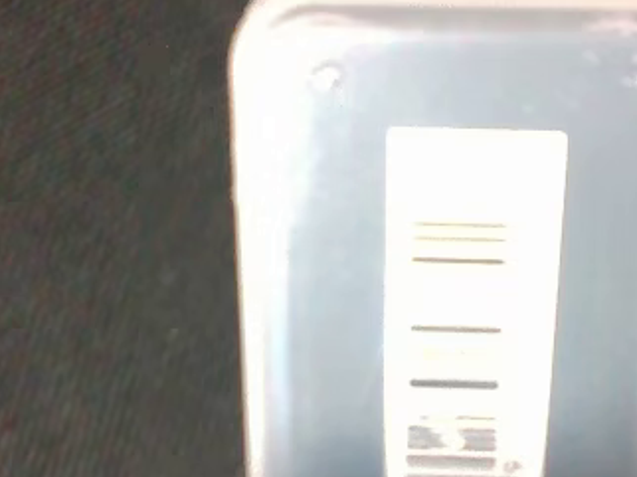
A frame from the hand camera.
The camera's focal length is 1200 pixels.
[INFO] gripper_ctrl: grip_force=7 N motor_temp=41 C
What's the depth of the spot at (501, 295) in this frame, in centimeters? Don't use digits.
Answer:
ten centimetres
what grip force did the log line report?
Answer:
The log reported a grip force of 7 N.
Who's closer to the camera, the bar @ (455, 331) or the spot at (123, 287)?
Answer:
the bar @ (455, 331)
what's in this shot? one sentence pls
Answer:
A washed-out close-up of a pale, shiny object with a rounded corner and a white label with dark lines, next to a dark textured surface.
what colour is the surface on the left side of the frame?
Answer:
Dark grey, nearly black
